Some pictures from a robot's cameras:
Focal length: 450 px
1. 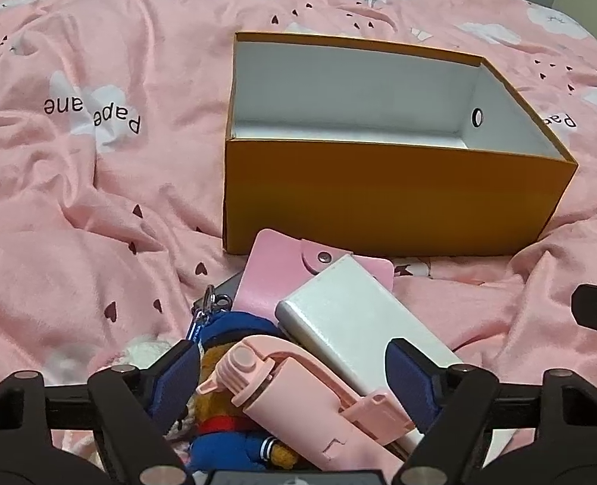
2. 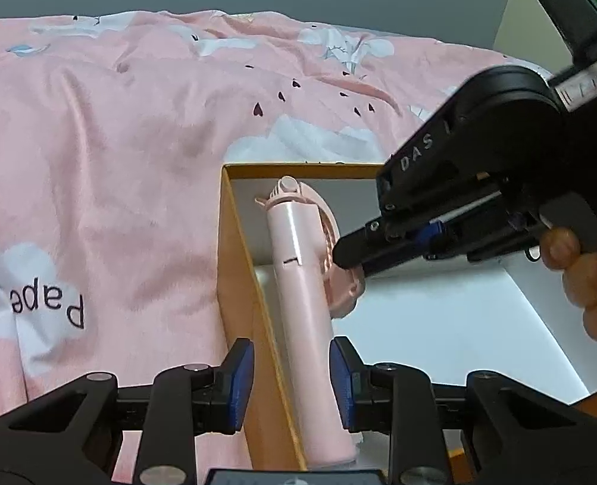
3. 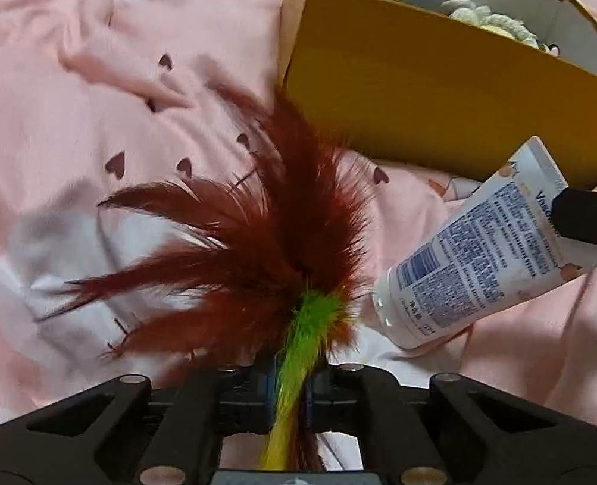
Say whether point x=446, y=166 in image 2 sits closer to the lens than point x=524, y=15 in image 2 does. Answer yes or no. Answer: Yes
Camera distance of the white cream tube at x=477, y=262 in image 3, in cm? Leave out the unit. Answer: 16.1
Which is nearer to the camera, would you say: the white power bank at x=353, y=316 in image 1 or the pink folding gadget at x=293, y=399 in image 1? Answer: pink folding gadget
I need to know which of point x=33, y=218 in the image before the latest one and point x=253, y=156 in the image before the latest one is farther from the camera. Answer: point x=253, y=156 in the image before the latest one
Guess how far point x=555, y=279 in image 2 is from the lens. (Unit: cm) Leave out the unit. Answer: 36.2
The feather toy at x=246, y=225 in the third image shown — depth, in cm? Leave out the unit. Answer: 13.4
